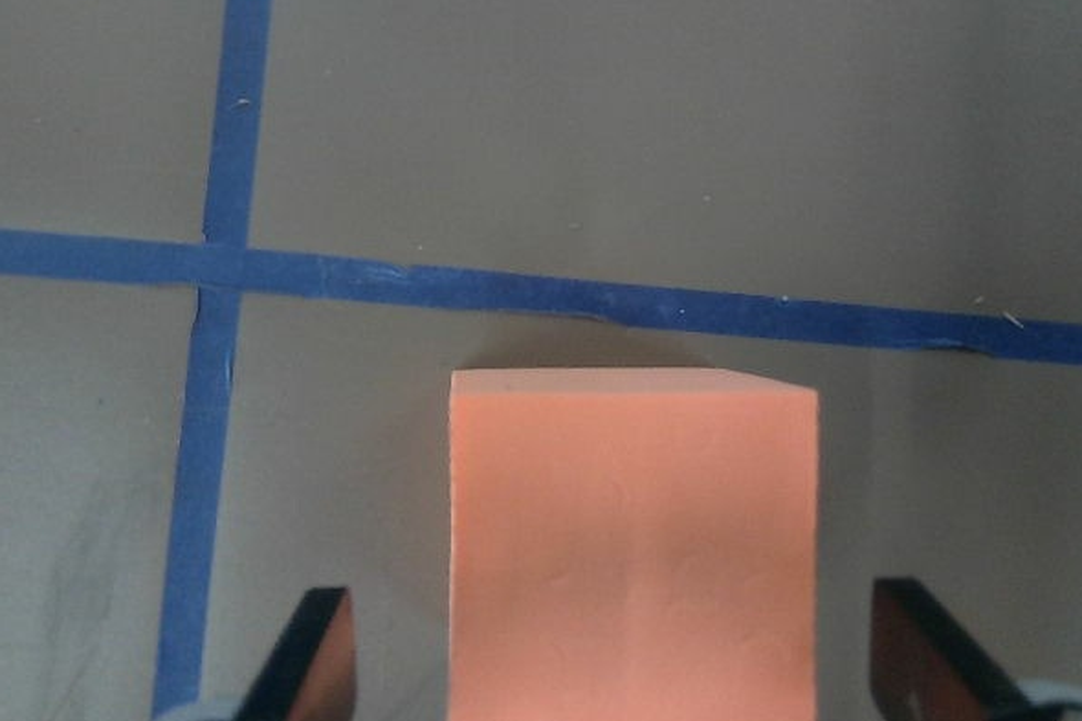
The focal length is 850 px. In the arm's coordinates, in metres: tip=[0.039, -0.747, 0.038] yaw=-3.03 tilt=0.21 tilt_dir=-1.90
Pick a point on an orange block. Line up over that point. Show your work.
Orange block: at (635, 532)
Going straight down, the gripper lands at: (606, 603)
Offset right in the picture ≈ 0.001 m
Offset up in the picture ≈ 0.018 m
Picture right, in the arm's axes = (cos(yaw), sin(yaw)) = (cos(-3.03), sin(-3.03)) = (-0.994, -0.111)
Picture up, in the arm's axes = (-sin(yaw), cos(yaw)) = (0.111, -0.994)
Move = offset right * picture right + offset up * picture up = 0.001 * (-0.994, -0.111) + 0.018 * (0.111, -0.994) = (0.001, -0.018) m
Target = tip + move = (0.039, -0.747) + (0.001, -0.018) = (0.040, -0.765) m
Length of the move = sqrt(0.001^2 + (-0.018)^2) = 0.018 m
Already lined up (within 0.02 m)? 0.018 < 0.02, so yes
